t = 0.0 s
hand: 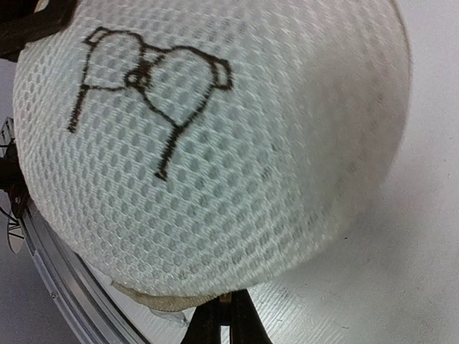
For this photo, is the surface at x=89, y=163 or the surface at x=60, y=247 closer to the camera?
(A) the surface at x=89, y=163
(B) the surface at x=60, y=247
(A) the surface at x=89, y=163

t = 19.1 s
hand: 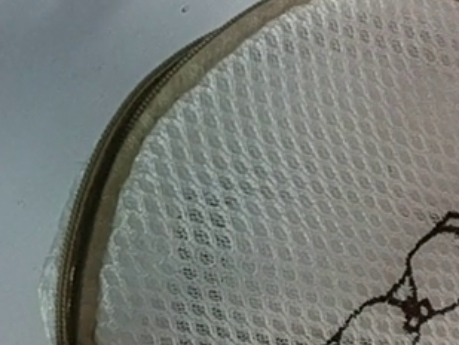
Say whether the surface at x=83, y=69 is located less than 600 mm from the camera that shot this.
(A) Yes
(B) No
(A) Yes

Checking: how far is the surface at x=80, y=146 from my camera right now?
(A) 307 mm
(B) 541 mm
(A) 307 mm

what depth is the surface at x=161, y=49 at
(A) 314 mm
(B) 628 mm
(A) 314 mm

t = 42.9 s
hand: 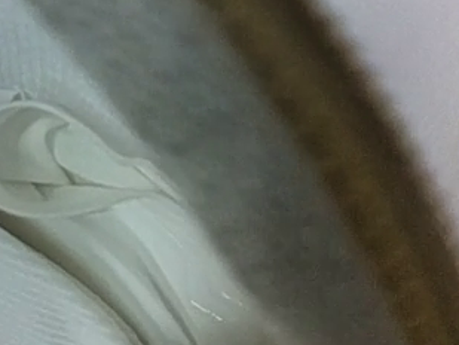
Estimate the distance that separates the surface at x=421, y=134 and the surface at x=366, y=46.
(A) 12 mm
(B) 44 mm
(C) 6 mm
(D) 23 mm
(B) 44 mm

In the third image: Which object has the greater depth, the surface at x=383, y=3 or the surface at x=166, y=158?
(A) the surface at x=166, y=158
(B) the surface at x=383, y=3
(B) the surface at x=383, y=3

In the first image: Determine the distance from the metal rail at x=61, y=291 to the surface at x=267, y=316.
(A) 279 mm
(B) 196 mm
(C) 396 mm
(A) 279 mm

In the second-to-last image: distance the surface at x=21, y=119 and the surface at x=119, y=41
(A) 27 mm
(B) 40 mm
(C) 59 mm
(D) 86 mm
(D) 86 mm

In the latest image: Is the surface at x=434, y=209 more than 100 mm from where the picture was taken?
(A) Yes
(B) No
(A) Yes

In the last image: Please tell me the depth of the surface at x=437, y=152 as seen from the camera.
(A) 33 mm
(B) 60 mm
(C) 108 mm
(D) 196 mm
(D) 196 mm

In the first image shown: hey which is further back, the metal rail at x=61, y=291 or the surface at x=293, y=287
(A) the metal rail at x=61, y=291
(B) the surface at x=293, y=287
(A) the metal rail at x=61, y=291

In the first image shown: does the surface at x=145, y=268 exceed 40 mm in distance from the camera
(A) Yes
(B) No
(A) Yes

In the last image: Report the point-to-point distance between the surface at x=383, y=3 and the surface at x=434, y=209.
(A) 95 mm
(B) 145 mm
(A) 95 mm

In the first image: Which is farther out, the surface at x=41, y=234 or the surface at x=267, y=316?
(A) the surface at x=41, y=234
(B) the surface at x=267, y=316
(A) the surface at x=41, y=234

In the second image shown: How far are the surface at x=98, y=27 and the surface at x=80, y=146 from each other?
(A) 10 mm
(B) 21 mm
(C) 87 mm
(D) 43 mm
(C) 87 mm

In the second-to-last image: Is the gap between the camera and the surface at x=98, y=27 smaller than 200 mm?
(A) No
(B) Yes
(A) No

